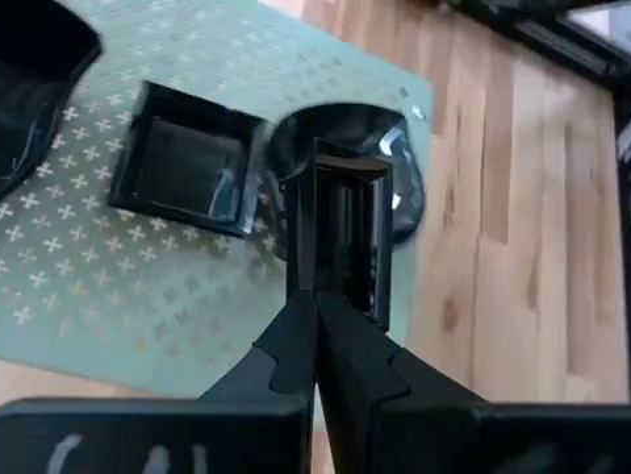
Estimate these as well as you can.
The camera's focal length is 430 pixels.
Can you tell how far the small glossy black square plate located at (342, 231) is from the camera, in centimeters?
12.8 centimeters
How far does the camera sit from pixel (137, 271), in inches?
7.9 inches
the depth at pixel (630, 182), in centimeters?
64.0 centimeters
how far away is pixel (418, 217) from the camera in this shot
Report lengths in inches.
9.7 inches
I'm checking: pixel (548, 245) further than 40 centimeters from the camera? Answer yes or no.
Yes
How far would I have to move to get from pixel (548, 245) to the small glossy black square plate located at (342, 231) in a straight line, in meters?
0.493 meters
